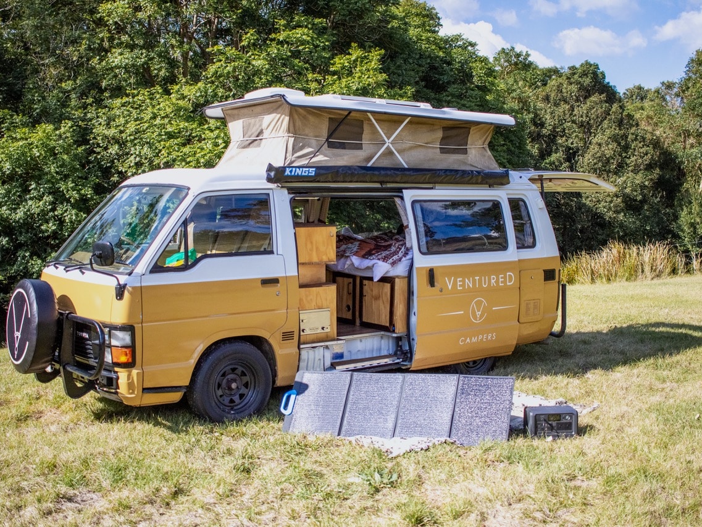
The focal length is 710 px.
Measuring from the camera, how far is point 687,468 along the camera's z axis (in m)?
5.27

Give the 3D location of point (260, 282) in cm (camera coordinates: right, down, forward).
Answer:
(-82, 17, 639)

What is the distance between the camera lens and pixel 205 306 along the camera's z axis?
239 inches

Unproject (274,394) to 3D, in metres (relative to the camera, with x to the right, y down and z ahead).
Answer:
(-0.79, 1.36, 7.33)

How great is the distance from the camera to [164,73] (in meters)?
16.5

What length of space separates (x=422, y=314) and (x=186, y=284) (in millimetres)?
2595

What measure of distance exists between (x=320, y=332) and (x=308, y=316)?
22cm

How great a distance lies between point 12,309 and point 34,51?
43.8 ft

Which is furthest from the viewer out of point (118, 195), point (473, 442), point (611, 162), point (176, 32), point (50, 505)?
point (611, 162)

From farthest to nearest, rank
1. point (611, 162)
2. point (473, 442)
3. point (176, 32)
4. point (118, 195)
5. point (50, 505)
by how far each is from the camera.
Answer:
point (611, 162), point (176, 32), point (118, 195), point (473, 442), point (50, 505)

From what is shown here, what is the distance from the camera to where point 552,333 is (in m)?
9.14

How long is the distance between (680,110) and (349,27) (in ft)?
68.6

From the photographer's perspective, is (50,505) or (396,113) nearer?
(50,505)

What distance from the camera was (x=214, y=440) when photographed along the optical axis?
5.79 m

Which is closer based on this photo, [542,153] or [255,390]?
[255,390]

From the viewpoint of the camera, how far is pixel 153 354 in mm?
5820

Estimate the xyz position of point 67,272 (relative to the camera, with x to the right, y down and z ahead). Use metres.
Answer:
(-2.55, 0.08, 6.34)

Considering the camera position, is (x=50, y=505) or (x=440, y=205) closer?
(x=50, y=505)

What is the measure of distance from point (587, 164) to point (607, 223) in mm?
2571

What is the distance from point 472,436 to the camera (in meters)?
5.85

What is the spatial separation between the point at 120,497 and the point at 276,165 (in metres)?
3.43

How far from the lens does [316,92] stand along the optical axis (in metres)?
15.0

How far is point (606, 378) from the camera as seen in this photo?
807cm
